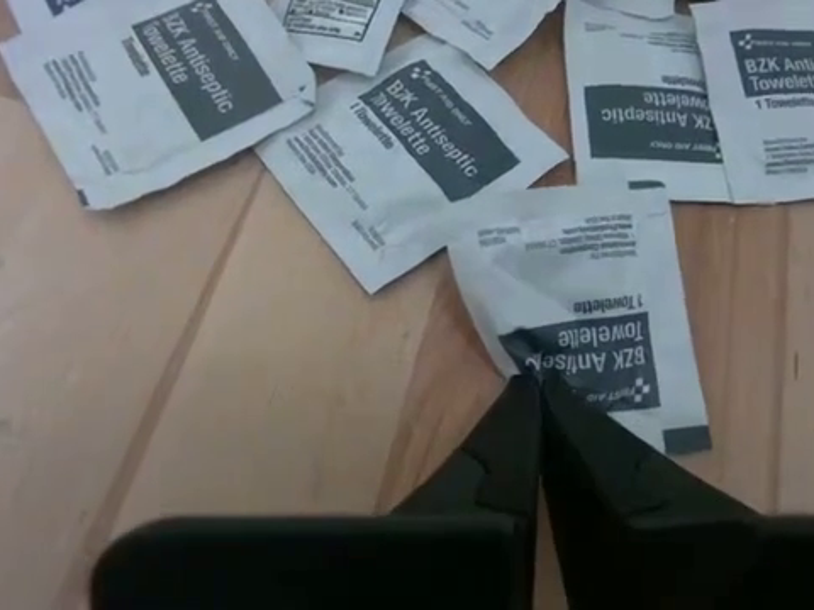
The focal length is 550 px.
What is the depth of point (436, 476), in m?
0.07
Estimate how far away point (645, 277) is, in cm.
11.7
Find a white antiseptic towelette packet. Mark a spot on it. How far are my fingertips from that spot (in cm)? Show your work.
Where the fingertips would meet: pixel (538, 400), depth ≈ 10.9 cm
White antiseptic towelette packet: pixel (645, 138), depth ≈ 13.6 cm
Ahead = object depth - fingertip depth = 13.6 - 10.9 = 2.7 cm
Right of the fingertips ≈ 2.9 cm
Down from the fingertips ≈ -6.0 cm
Straight-line distance = √(ahead² + right² + down²) = √(2.7² + 2.9² + (-6.0)²) = 7.2 cm
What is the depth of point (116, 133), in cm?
12.3
